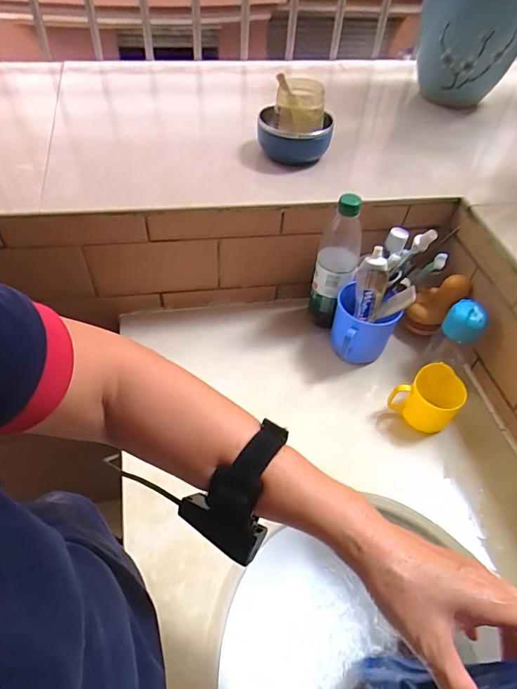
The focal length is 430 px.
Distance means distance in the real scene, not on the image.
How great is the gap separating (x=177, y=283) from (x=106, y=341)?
41.9cm

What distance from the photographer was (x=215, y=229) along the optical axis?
0.651 meters

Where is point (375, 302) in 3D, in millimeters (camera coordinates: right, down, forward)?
(175, -60, 653)

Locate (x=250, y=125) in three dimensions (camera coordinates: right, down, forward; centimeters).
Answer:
(-1.4, -37.4, 78.5)

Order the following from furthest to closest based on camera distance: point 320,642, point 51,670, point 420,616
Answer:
point 320,642, point 420,616, point 51,670

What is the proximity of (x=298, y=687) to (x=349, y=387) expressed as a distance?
16.00 inches

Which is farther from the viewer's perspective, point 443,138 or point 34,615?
point 443,138

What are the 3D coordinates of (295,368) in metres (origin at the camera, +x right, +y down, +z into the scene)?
(0.059, 0.040, 0.691)

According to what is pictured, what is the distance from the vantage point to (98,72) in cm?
88.9

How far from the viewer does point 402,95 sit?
2.982 ft

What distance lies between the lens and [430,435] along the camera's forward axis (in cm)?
60.2

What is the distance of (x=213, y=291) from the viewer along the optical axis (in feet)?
2.429

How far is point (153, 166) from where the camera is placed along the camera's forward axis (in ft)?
2.877

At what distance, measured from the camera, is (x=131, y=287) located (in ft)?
2.307

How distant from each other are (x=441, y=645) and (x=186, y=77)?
1.002m

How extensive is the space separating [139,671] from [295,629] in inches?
11.55

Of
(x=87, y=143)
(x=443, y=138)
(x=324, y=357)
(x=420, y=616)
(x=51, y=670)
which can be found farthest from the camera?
(x=87, y=143)

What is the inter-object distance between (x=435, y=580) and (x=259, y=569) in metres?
0.312

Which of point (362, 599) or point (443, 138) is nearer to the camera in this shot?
point (362, 599)

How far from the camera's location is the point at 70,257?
2.116 feet

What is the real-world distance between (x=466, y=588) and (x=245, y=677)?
1.126ft

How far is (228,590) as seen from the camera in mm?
473

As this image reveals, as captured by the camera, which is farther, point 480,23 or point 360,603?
point 480,23
